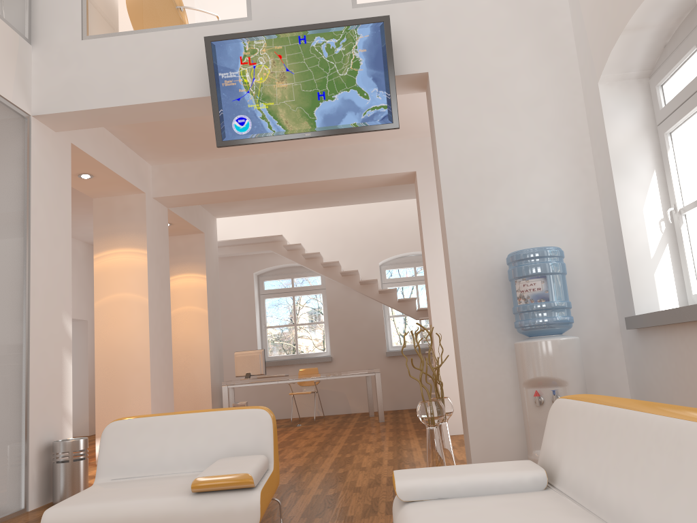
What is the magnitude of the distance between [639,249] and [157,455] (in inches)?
127

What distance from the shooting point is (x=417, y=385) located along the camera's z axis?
10488mm

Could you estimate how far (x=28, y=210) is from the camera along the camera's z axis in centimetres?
466

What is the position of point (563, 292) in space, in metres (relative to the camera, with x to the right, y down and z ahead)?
(1.39, 0.20, 3.89)

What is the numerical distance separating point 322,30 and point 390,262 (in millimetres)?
7048

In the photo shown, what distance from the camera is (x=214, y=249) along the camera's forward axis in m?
9.69

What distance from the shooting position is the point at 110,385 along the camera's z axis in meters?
6.68

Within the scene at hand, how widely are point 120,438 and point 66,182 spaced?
2.91 m

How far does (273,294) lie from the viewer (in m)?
11.3

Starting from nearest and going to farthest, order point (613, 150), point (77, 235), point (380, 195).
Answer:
point (613, 150) → point (380, 195) → point (77, 235)

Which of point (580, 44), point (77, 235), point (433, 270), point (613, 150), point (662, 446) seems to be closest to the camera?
point (662, 446)

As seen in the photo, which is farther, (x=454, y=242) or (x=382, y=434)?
(x=382, y=434)

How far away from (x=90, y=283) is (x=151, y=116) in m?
6.89

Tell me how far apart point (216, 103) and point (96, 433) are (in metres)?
4.10

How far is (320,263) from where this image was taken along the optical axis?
387 inches

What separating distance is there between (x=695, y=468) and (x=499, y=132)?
3532 mm

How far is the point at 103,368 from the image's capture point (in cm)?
672

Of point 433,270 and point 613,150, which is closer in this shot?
point 613,150

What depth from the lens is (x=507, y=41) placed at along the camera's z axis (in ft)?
15.1

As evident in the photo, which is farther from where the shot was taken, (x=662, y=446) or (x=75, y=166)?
(x=75, y=166)

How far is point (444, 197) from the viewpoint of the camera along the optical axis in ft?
14.6

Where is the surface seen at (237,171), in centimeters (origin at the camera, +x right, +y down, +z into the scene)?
(-132, -107, 718)

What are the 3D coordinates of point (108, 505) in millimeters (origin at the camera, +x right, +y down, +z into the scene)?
(-1009, 1026, 2538)
